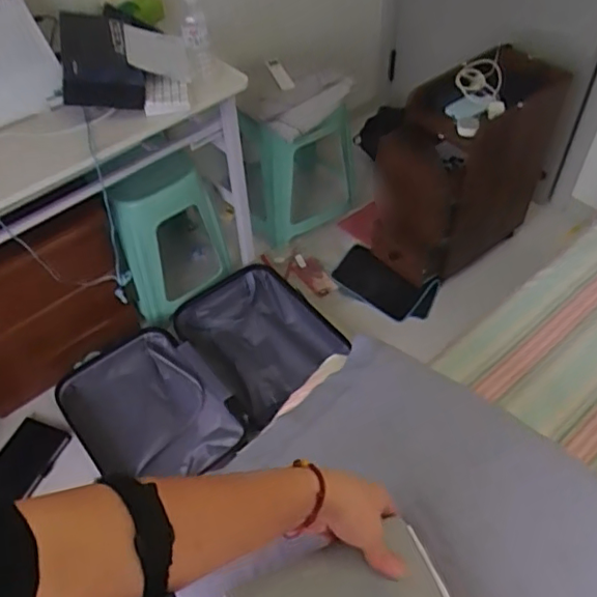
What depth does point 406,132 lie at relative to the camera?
5.650ft

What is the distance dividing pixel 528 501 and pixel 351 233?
143.0 cm

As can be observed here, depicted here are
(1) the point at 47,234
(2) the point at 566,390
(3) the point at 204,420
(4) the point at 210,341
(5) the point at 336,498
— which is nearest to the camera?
(5) the point at 336,498

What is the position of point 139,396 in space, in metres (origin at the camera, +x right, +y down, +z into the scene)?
(-0.463, 0.285, 1.772)

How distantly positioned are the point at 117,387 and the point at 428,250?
998 mm

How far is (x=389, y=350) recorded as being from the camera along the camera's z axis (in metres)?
0.896

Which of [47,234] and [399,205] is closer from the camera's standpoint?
[47,234]

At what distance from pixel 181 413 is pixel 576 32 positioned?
1.571 m

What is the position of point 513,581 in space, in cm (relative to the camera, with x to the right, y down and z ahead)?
(23.5, 31.0, 66.6)

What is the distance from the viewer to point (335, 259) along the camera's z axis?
2.044m

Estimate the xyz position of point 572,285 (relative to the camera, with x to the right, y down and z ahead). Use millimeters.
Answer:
(568, -27, 1261)

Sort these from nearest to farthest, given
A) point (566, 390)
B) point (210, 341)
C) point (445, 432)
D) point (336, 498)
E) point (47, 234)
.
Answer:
point (336, 498), point (445, 432), point (566, 390), point (47, 234), point (210, 341)

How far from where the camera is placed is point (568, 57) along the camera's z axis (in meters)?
1.768

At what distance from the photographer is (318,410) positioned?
0.823m

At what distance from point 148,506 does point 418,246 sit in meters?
1.515

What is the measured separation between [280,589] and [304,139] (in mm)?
1492

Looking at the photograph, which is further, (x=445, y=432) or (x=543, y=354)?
(x=543, y=354)

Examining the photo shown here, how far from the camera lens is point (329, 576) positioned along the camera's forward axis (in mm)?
574

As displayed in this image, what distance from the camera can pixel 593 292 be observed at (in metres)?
1.249

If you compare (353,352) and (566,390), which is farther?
(566,390)

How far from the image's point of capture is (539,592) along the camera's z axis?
663mm

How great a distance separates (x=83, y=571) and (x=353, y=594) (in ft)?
0.949

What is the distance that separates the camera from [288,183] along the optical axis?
1.930 metres
